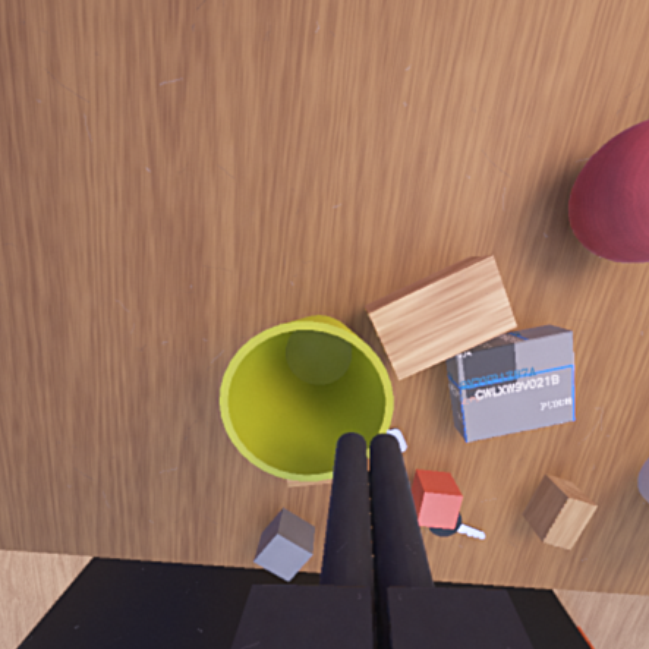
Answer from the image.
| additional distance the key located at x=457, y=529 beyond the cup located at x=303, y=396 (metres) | 0.031 |
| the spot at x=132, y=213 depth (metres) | 0.206 |
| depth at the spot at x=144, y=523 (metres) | 0.242 |
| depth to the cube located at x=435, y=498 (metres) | 0.201 |
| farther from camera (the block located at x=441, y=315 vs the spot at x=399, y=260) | spot at x=399, y=260 |
